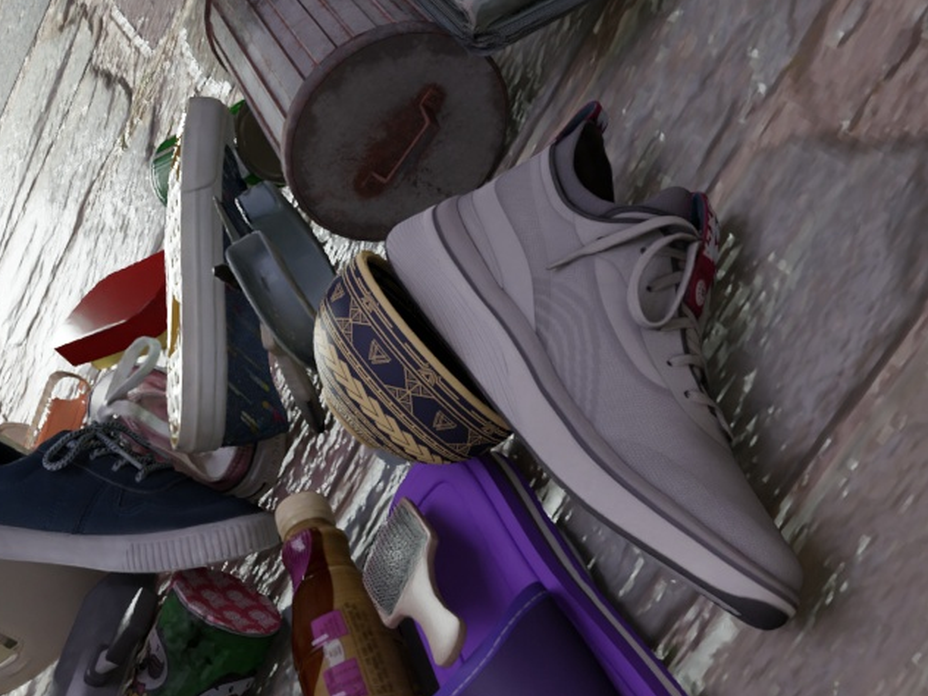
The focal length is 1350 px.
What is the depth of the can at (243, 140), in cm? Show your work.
Edge pixels: (149, 163), (269, 142)
Real size parallel to the image plane ≈ 8.7 cm
Apparent size = sqrt((269 - 149)^2 + (163 - 142)^2) = 122 px
Distance = focal length * real size / apparent size = 1350 * 8.7 / 122 = 96.3 cm
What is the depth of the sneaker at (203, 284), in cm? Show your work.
Edge pixels: (187, 101), (250, 444)
Real size parallel to the image plane ≈ 22.0 cm
Apparent size = sqrt((250 - 187)^2 + (444 - 101)^2) = 349 px
Distance = focal length * real size / apparent size = 1350 * 22.0 / 349 = 85.1 cm
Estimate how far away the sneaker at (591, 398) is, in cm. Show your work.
Edge pixels: (467, 192), (790, 619)
Real size parallel to the image plane ≈ 23.3 cm
Apparent size = sqrt((790 - 467)^2 + (619 - 192)^2) = 535 px
Distance = focal length * real size / apparent size = 1350 * 23.3 / 535 = 58.8 cm
